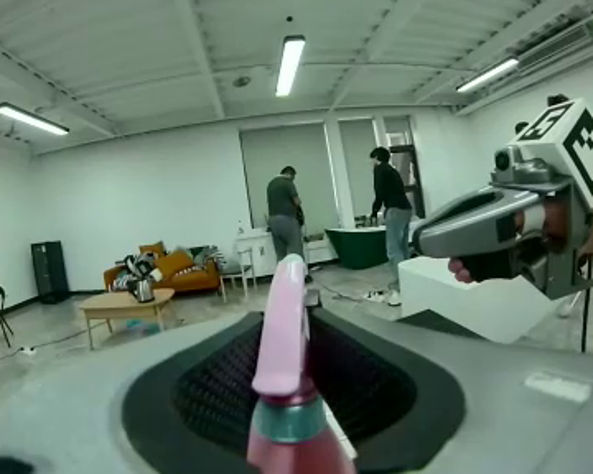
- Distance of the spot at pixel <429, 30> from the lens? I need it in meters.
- Approx. 2.10 metres
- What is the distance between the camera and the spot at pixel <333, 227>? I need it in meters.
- Approx. 4.46 metres
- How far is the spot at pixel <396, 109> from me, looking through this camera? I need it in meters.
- Approx. 4.34 metres
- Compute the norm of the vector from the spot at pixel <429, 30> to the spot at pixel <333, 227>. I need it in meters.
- Approx. 3.33 metres
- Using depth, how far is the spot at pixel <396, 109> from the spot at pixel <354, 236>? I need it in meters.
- Approx. 2.76 metres
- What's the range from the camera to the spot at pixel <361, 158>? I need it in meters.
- Approx. 4.40 metres
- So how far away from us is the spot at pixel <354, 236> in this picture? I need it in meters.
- Approx. 3.79 metres
